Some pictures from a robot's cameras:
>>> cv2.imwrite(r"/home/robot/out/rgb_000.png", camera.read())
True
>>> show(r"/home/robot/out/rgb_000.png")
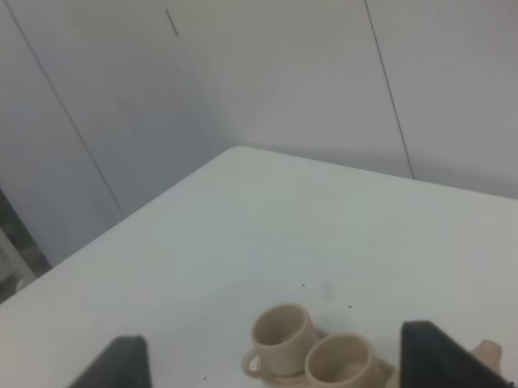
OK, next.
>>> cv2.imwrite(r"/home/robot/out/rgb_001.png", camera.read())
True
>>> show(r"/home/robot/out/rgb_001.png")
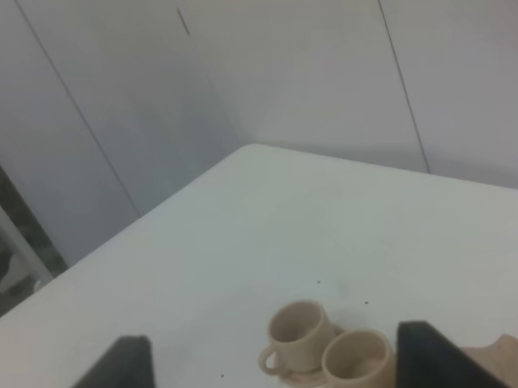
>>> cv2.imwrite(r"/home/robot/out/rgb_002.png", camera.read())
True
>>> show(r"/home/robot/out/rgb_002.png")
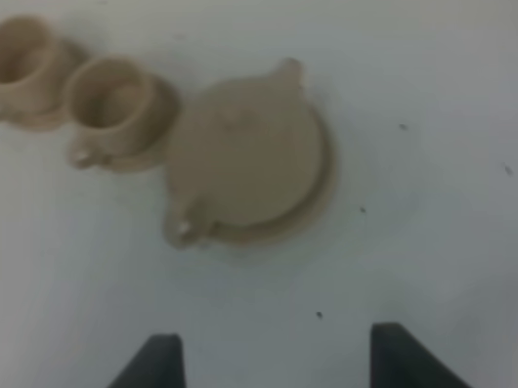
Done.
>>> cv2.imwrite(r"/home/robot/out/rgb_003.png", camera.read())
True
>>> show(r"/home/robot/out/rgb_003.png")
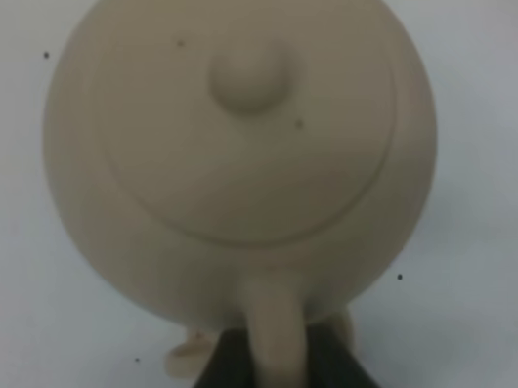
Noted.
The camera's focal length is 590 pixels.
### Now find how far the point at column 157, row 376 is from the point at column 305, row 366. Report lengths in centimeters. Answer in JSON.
{"result_cm": 16.3}

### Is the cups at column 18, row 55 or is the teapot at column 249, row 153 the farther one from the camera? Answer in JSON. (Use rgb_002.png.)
{"result": "cups"}

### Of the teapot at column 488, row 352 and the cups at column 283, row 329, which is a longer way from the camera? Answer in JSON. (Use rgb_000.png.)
{"result": "cups"}

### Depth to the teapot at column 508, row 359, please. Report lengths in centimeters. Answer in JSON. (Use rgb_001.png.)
{"result_cm": 44.1}

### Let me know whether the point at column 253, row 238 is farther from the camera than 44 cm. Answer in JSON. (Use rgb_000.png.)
{"result": true}

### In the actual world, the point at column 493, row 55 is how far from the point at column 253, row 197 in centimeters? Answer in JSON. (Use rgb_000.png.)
{"result_cm": 39.3}

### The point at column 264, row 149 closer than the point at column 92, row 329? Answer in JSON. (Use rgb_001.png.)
{"result": false}

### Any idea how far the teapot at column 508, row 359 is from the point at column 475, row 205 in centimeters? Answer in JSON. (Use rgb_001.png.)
{"result_cm": 23.9}

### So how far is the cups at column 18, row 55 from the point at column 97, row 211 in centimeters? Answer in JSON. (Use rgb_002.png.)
{"result_cm": 12.2}

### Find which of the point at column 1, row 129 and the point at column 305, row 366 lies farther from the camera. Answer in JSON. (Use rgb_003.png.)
{"result": "point at column 1, row 129"}

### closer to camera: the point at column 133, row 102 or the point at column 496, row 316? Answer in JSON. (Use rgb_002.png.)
{"result": "point at column 496, row 316"}

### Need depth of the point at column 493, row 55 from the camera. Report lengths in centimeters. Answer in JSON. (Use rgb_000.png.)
{"result_cm": 60.9}

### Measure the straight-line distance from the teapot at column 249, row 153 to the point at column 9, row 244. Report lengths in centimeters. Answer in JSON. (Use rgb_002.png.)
{"result_cm": 17.5}

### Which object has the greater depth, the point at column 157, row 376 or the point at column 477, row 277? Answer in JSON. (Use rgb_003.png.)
{"result": "point at column 477, row 277"}

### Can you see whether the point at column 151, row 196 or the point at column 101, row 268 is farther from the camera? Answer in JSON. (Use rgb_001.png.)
{"result": "point at column 151, row 196"}

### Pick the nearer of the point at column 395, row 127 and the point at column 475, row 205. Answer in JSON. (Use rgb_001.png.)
{"result": "point at column 475, row 205"}

